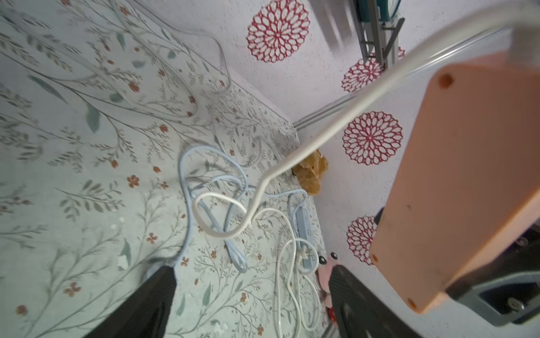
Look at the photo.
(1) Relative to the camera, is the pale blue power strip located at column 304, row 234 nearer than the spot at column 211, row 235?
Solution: No.
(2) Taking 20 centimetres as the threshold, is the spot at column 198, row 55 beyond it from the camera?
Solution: Yes.
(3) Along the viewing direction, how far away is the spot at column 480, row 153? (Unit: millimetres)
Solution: Somewhere near 82 millimetres.
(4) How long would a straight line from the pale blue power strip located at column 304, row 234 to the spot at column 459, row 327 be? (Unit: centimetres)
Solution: Straight line: 53.2 centimetres.
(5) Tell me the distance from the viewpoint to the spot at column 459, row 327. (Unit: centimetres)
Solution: It's roughly 56.9 centimetres from the lens.
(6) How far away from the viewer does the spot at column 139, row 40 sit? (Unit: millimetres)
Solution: Approximately 331 millimetres.
